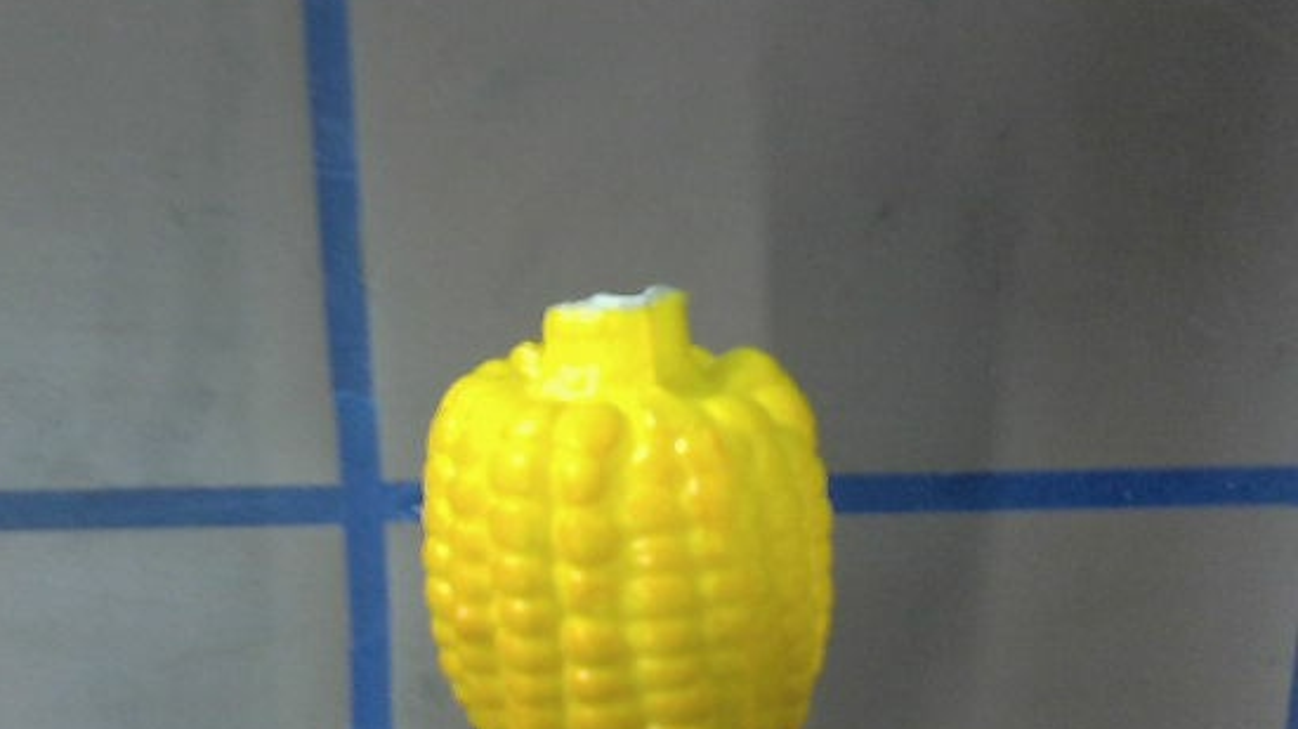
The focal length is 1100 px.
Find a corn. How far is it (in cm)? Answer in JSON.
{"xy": [628, 510], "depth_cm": 11.3}
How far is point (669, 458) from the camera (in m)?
0.11
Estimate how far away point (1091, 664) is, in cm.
27.1
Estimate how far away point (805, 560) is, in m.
0.12
